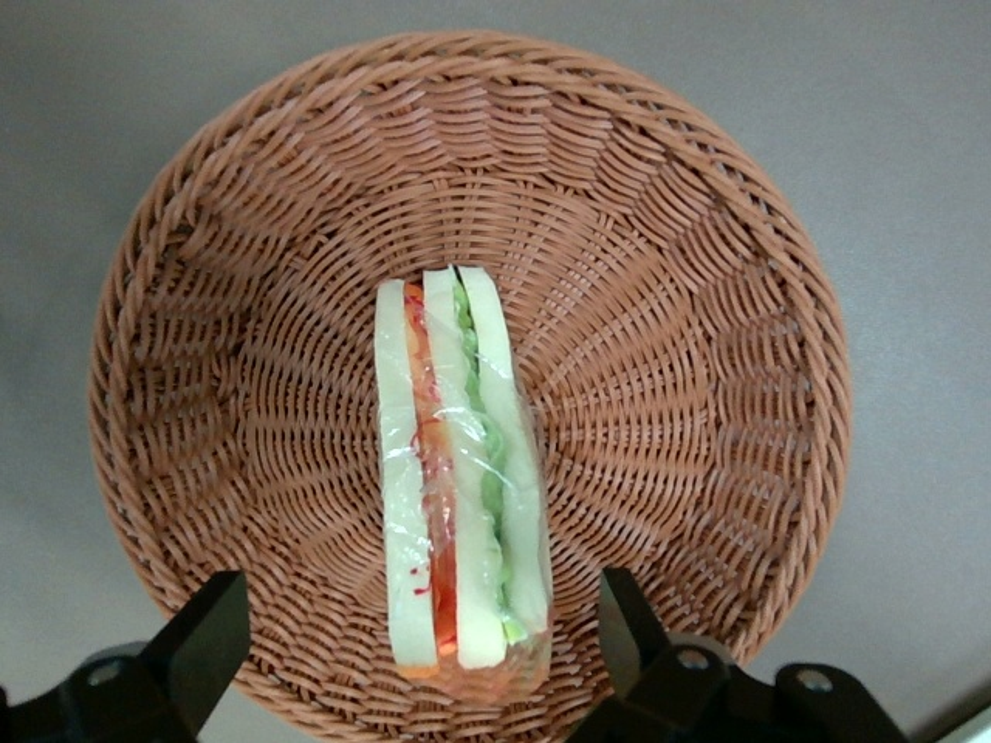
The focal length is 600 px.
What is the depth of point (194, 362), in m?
0.255
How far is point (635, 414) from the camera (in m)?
0.262
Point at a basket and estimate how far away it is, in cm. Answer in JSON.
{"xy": [672, 313], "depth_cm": 25.5}
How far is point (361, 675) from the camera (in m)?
0.274
